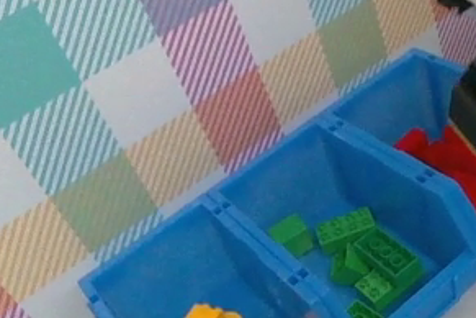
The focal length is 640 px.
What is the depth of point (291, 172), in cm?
70.5
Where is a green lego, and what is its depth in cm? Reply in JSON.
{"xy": [344, 230], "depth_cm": 69.3}
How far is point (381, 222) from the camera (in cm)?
71.4
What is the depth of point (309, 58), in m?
0.77
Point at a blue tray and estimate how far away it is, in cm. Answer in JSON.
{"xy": [213, 253], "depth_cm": 67.7}
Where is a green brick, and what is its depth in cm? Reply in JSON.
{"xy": [386, 254], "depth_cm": 64.2}
